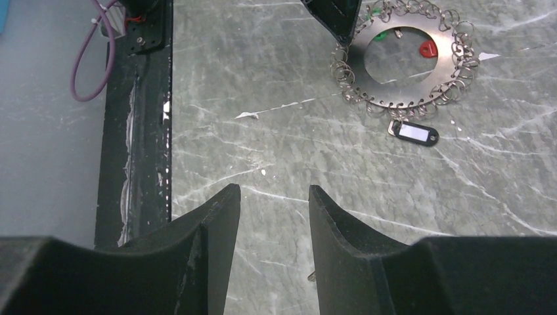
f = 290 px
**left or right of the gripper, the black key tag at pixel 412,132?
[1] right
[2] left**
1

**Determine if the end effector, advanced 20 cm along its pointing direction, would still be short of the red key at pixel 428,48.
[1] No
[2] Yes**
2

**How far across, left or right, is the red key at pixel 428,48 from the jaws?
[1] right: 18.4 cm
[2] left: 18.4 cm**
1

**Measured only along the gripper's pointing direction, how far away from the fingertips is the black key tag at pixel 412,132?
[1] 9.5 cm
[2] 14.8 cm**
2

